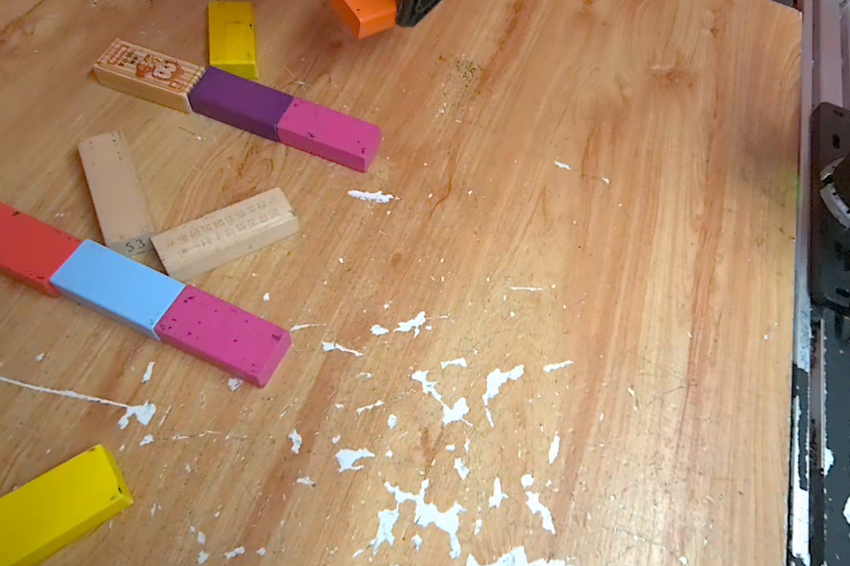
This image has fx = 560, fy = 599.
### Based on the photo, is the magenta block seen at (225, 336) too wide to grip with fingers that open to 7.4 centimeters?
A. Yes B. No
B.

### How far should the magenta block seen at (225, 336) move left/right, up/down and forward/back, in the camera's frame, to reach where the orange block seen at (365, 1) is?
A. left: 6.3 centimeters, then down: 18.7 centimeters, then forward: 4.6 centimeters B. right: 6.3 centimeters, then up: 18.7 centimeters, then forward: 4.6 centimeters C. right: 6.3 centimeters, then down: 18.7 centimeters, then forward: 4.6 centimeters D. left: 6.3 centimeters, then up: 18.7 centimeters, then forward: 4.6 centimeters
B.

### Which way must the purple block seen at (231, 99) move to reach the yellow block seen at (69, 500), left or right?
A. right B. left
B.

### So to get the yellow block seen at (69, 500) to the purple block seen at (231, 99), are we moving it closer to the camera or farther from the camera?
A. farther B. closer
A.

### Moving the yellow block seen at (69, 500) toward the magenta block seen at (225, 336): up or down, as seen in the picture?
A. down B. up
B.

